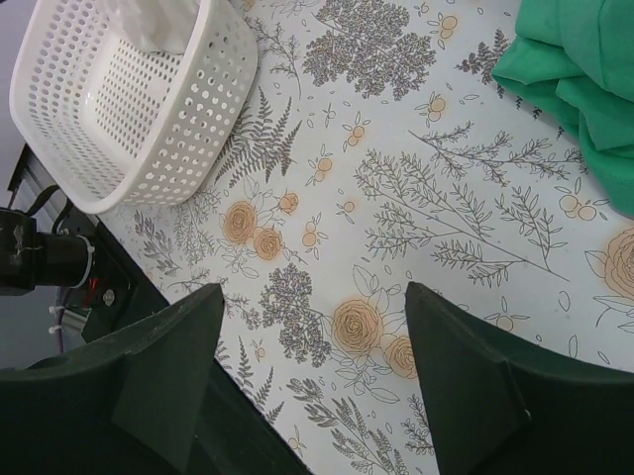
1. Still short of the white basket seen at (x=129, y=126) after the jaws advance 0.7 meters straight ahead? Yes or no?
No.
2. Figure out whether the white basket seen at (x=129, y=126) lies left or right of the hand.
Left.
